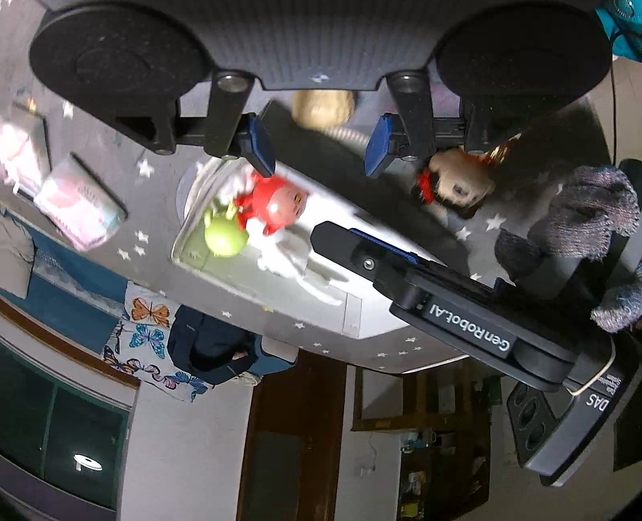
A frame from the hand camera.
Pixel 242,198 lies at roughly 250 mm from the camera.
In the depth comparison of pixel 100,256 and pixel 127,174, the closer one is pixel 127,174.
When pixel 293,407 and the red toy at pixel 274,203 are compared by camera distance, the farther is pixel 293,407.
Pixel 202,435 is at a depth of 1567 mm.
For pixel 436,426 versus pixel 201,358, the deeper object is pixel 436,426.
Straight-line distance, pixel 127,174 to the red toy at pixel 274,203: 201 mm.
